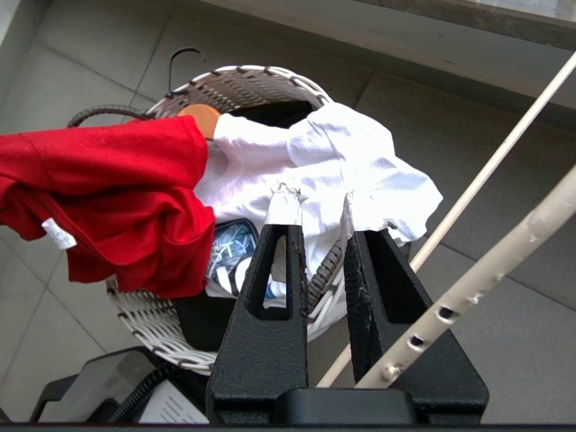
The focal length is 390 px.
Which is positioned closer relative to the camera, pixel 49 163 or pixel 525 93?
pixel 49 163

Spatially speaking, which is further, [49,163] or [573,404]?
[573,404]

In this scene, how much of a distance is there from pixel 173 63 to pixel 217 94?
0.578m

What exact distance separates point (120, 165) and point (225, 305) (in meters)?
0.182

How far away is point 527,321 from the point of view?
1.861 ft

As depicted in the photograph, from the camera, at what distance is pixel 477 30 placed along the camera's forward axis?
1.497 ft

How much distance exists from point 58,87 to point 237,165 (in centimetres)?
105.6

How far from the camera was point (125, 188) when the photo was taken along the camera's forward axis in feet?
1.282

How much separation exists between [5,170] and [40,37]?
1.220m

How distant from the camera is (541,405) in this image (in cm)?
54.1

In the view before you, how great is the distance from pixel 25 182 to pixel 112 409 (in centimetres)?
38.8

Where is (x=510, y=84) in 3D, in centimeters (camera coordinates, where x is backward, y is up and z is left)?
(-53.5, 18.1, -30.8)

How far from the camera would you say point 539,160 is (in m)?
0.588

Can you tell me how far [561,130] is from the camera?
575 mm

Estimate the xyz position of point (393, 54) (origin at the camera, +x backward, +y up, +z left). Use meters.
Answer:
(-0.646, 0.269, -0.175)

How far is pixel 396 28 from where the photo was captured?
565mm

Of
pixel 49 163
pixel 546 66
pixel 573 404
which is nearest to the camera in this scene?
pixel 49 163

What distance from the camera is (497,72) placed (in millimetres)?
524

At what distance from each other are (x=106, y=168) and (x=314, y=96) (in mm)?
213

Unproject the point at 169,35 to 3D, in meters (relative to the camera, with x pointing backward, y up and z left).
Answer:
(-0.993, 0.462, 0.303)

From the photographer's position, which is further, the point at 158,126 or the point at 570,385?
the point at 570,385

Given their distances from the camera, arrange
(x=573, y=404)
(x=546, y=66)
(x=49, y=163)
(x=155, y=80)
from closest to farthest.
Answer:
(x=49, y=163), (x=546, y=66), (x=573, y=404), (x=155, y=80)

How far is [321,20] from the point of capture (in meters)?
0.654
